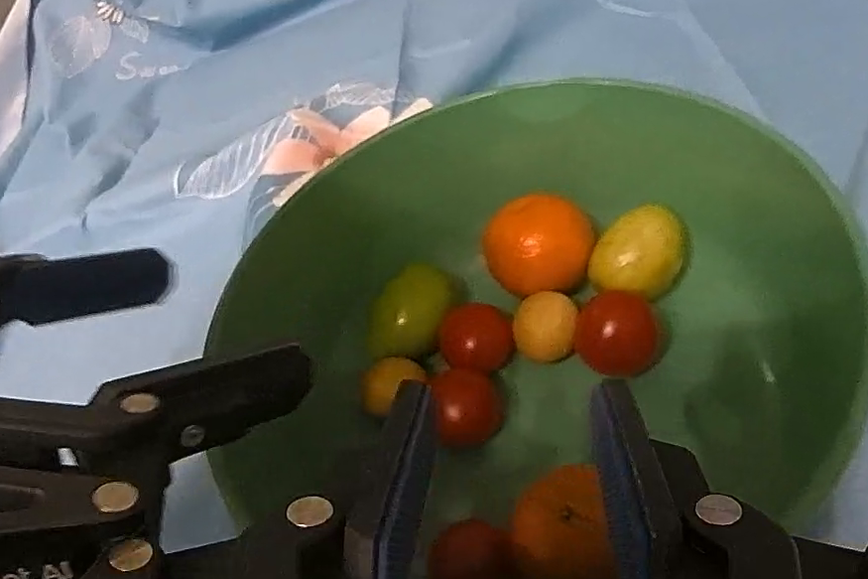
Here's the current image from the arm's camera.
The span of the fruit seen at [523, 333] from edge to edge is 24 mm.
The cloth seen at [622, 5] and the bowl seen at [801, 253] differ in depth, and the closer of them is the bowl.
